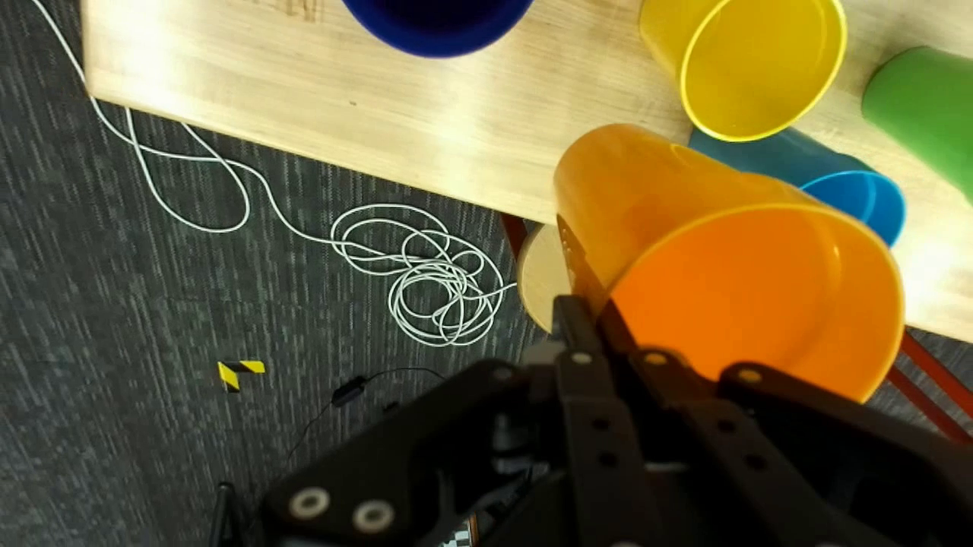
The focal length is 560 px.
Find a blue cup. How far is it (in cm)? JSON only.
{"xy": [785, 156], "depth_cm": 34.7}
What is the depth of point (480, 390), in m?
0.112
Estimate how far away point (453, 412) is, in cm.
10.4
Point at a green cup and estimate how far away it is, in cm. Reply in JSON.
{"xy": [917, 101], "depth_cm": 39.1}
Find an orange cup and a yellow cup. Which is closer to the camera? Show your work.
Orange cup: at (745, 276), depth ≈ 20.5 cm
Yellow cup: at (748, 52), depth ≈ 36.2 cm
Depths: 20.5 < 36.2
Answer: orange cup
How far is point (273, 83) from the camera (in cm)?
41.7
